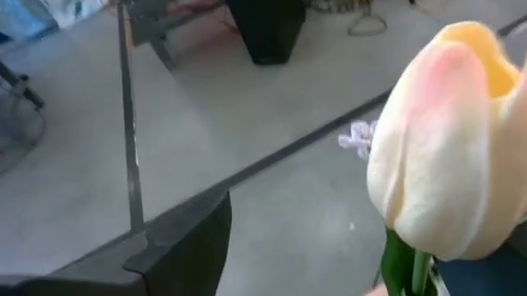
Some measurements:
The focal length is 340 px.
gripper centering move for the peach tulip at pixel (461, 135):
0.7 inches right; 1.4 inches up
the peach tulip at pixel (461, 135) depth:
2.3 inches
